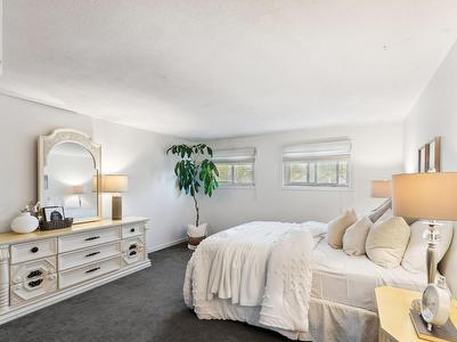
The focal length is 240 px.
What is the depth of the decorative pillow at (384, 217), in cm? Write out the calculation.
Opposite edges: (374, 224), (393, 211)
True size ≈ 21.6 cm
Size in the image = √((393 − 374)² + (224 − 211)²) = 23 px
Distance = focal length × true size / size in the image = 240 × 21.6 / 23 = 225.4 cm
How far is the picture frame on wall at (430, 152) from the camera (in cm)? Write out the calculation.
Opposite edges: (435, 136), (435, 172)
True size ≈ 31.0 cm
Size in the image = 172 − 136 = 36 px
Distance = focal length × true size / size in the image = 240 × 31.0 / 36 = 206.7 cm
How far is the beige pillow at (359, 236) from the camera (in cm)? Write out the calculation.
Opposite edges: (362, 217), (352, 255)
True size ≈ 36.4 cm
Size in the image = √((362 − 352)² + (255 − 217)²) = 39 px
Distance = focal length × true size / size in the image = 240 × 36.4 / 39 = 224.0 cm
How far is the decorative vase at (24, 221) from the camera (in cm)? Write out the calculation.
Opposite edges: (10, 223), (39, 223)
True size ≈ 31.8 cm
Size in the image = 39 − 10 = 29 px
Distance = focal length × true size / size in the image = 240 × 31.8 / 29 = 263.2 cm
